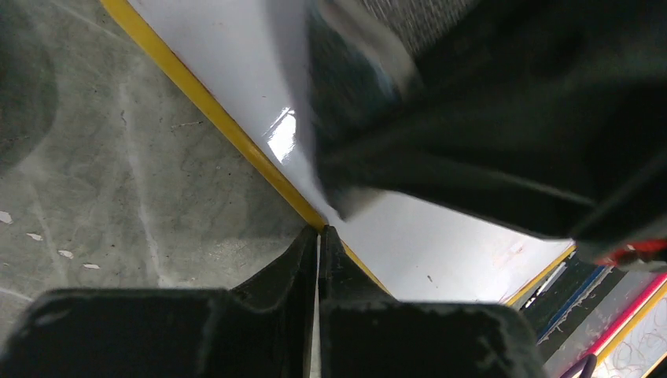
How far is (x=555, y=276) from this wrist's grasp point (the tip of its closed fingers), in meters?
0.236

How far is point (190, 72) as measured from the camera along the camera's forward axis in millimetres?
104

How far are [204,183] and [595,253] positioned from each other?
4.94 inches

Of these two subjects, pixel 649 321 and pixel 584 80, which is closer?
pixel 584 80

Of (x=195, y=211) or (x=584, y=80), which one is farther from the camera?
(x=195, y=211)

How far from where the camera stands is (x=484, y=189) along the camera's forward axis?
0.358 ft

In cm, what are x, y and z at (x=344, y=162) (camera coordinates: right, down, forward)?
(0.5, -1.1, 12.6)

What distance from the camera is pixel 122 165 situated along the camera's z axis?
0.359 feet

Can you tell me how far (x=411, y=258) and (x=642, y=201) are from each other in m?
0.121

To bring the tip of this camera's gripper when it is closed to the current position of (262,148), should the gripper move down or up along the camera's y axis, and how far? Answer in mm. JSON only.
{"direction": "up", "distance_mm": 33}

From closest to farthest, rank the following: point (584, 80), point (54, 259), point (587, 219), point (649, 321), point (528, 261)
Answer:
point (584, 80) → point (587, 219) → point (54, 259) → point (528, 261) → point (649, 321)

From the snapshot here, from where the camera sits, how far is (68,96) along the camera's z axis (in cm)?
9.6

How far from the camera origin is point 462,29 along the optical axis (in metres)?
0.088

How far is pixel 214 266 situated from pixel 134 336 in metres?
0.115

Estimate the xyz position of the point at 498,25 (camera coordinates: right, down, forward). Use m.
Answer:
(0.038, -0.038, 0.078)

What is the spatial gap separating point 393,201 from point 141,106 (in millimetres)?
112

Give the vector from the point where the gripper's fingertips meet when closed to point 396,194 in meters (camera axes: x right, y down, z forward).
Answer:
(0.037, -0.016, 0.015)

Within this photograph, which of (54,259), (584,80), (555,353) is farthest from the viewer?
(555,353)

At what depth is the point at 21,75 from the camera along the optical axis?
0.295 feet

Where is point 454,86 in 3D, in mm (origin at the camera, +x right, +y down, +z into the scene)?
(30, -26, 84)

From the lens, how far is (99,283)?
0.124 metres

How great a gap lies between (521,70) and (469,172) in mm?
43

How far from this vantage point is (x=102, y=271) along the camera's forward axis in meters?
0.123

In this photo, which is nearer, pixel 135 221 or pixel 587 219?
pixel 587 219

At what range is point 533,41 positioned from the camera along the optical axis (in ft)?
0.219

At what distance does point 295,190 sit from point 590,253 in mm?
101

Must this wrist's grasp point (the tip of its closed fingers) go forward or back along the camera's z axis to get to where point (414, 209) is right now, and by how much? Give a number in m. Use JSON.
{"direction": "forward", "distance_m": 0.023}
